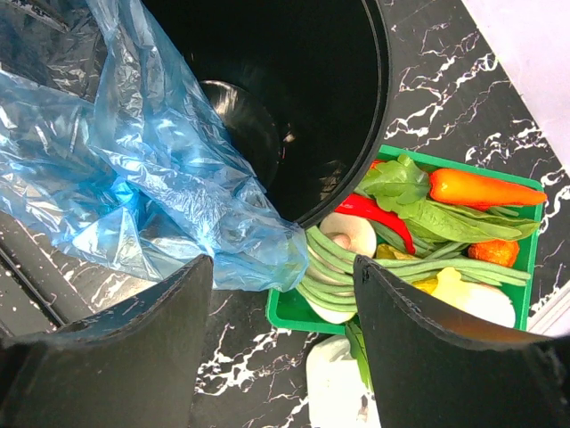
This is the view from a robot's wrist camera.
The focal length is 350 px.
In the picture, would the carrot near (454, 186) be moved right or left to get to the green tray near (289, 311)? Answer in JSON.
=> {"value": "left"}
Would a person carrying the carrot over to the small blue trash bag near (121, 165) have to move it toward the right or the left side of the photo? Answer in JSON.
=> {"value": "left"}
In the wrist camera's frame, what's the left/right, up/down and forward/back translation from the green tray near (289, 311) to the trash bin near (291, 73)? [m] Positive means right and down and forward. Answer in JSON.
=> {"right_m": 0.002, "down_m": -0.270, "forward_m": -0.084}
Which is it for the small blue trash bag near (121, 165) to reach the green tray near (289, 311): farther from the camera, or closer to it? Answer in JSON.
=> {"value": "farther"}
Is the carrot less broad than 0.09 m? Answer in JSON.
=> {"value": true}
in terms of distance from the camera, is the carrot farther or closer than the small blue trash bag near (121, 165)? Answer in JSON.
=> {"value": "farther"}
